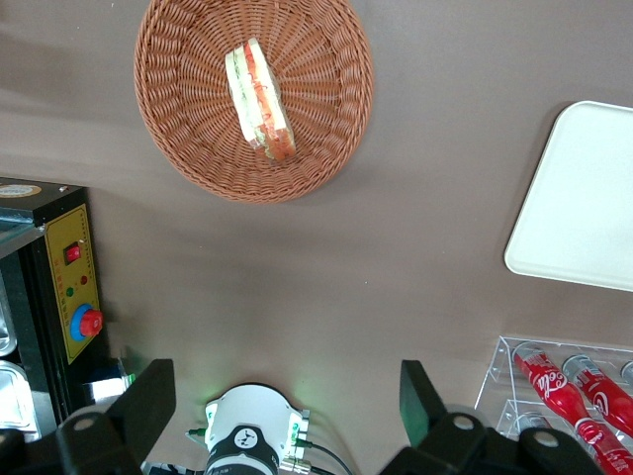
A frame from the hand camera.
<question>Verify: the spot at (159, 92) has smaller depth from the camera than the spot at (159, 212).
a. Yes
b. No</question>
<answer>a</answer>
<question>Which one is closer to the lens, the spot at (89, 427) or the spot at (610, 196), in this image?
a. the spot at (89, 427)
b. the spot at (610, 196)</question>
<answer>a</answer>
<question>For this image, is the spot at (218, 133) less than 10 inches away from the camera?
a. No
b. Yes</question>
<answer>a</answer>
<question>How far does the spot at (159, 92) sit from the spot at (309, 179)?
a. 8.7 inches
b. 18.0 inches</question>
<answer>a</answer>
